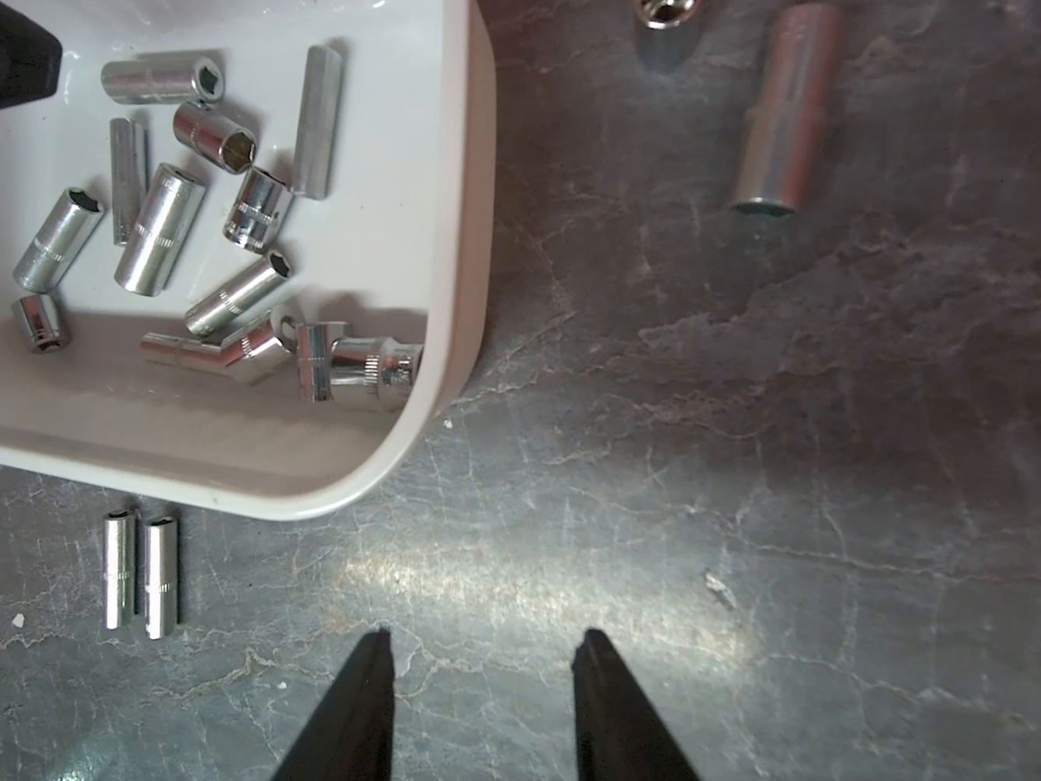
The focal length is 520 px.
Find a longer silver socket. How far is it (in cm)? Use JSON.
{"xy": [162, 226], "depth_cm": 21.0}
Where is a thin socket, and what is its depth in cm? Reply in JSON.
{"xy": [162, 77], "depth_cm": 20.6}
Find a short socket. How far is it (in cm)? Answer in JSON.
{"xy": [208, 132], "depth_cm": 19.2}
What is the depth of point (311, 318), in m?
0.20
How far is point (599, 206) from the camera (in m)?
0.17
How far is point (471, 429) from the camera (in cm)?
18.3
